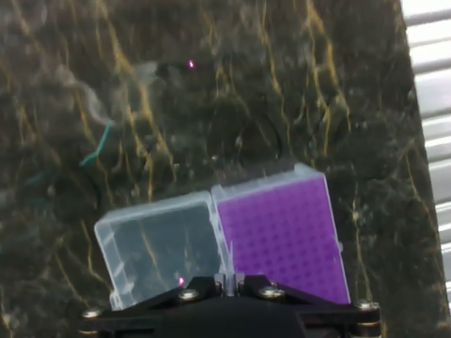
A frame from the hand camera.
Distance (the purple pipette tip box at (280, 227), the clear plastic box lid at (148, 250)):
110 millimetres
